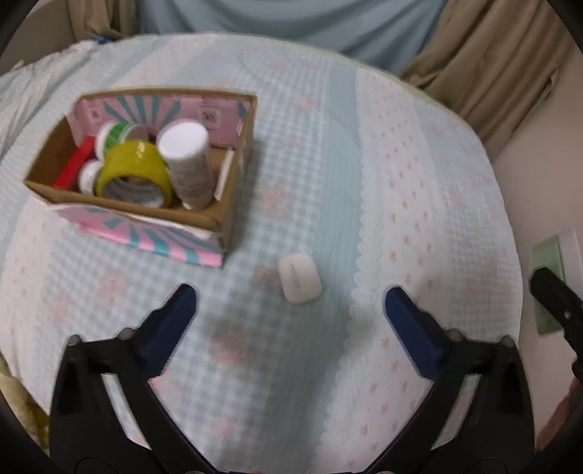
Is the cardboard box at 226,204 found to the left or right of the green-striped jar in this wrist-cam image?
Right
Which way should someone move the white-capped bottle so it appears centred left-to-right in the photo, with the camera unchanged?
Right
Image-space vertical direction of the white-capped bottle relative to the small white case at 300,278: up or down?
Up
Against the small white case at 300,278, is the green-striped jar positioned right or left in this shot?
Left
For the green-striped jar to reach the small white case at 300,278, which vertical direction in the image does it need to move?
Down
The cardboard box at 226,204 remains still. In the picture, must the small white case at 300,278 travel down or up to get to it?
Up
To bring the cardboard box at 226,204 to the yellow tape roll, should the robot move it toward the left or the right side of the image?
Left
